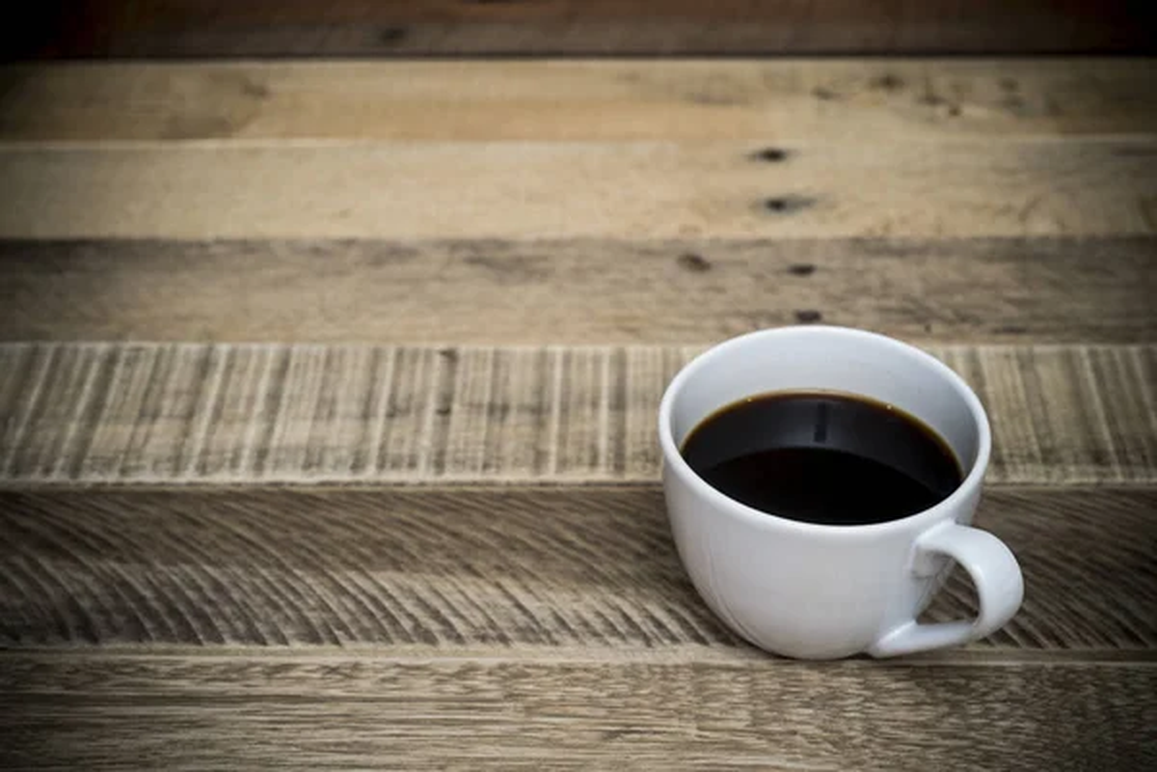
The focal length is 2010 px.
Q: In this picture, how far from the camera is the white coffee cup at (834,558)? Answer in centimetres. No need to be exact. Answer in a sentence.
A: From the viewpoint of this photo, the white coffee cup at (834,558) is 54 cm away.
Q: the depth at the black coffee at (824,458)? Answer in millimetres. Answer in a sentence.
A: The camera is separated from the black coffee at (824,458) by 597 mm.
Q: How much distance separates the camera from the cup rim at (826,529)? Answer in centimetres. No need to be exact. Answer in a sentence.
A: The cup rim at (826,529) sits 54 cm from the camera.
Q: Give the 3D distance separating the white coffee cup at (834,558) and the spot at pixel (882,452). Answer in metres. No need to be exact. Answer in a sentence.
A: Measured in 3D, the distance from the white coffee cup at (834,558) to the spot at pixel (882,452) is 0.07 m.
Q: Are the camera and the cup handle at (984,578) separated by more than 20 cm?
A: yes
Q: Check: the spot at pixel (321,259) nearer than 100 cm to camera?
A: yes
